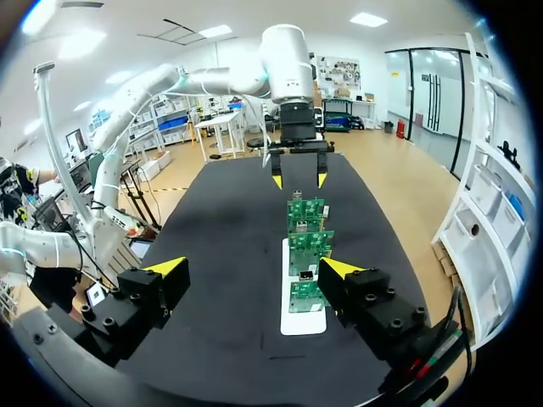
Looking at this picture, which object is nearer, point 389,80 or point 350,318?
point 350,318

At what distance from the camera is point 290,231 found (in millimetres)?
340

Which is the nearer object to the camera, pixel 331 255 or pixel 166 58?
pixel 331 255

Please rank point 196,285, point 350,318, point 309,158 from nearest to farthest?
point 350,318 < point 196,285 < point 309,158

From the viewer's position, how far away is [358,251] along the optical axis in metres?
0.357

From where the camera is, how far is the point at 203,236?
1.514ft

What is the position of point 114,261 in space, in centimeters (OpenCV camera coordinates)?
(-57.9, 25.5, 50.3)

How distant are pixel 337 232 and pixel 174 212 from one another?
51.0 centimetres

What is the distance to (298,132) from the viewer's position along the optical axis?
0.341 metres

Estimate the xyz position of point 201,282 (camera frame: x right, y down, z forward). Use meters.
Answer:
(-0.126, 0.185, 0.344)

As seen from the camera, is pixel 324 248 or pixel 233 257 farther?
pixel 233 257

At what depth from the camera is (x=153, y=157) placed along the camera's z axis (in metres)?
3.149

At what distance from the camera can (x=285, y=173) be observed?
691 millimetres

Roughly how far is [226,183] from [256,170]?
0.138 m

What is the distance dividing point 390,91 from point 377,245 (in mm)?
5080

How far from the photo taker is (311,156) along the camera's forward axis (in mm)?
794

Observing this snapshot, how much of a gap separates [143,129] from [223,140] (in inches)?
107.06

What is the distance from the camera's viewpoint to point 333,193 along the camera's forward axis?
54.7 cm

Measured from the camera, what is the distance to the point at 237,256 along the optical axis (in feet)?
1.304

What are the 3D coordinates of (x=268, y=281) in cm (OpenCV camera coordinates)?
(1.8, 17.1, 33.5)

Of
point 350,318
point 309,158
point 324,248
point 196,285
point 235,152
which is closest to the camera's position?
point 350,318

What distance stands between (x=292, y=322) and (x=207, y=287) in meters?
0.187

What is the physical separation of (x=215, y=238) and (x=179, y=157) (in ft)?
11.200
